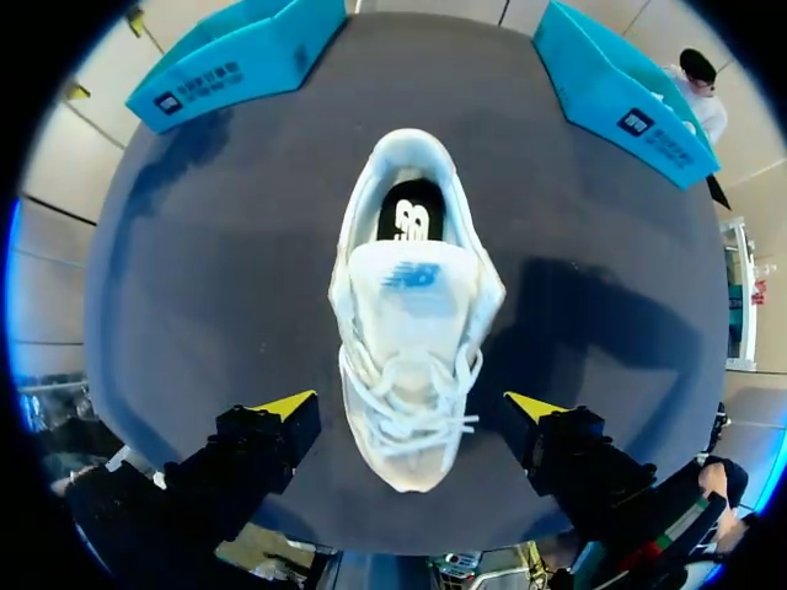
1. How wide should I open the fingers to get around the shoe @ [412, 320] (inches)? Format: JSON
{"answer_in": 3.7}
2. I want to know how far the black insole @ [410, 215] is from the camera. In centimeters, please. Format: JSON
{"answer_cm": 20.4}
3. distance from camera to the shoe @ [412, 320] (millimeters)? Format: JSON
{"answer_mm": 142}
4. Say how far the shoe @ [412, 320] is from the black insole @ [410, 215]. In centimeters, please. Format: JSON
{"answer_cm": 10.2}
